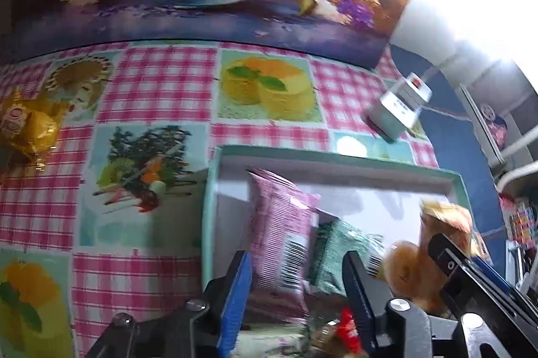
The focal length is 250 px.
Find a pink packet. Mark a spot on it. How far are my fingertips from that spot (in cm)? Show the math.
Where the fingertips would meet: pixel (294, 258), depth ≈ 13.1 cm
Pink packet: pixel (280, 223), depth ≈ 17.2 cm
Forward = object depth - fingertip depth = 17.2 - 13.1 = 4.1 cm
Right of the fingertips ≈ -0.9 cm
Down from the fingertips ≈ -1.4 cm
Total distance = √(forward² + right² + down²) = √(4.1² + (-0.9)² + (-1.4)²) = 4.4 cm
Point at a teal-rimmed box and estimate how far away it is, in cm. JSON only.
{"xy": [255, 153], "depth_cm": 20.5}
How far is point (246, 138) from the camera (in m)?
0.236
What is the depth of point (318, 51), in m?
0.319
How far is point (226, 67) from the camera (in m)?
0.265
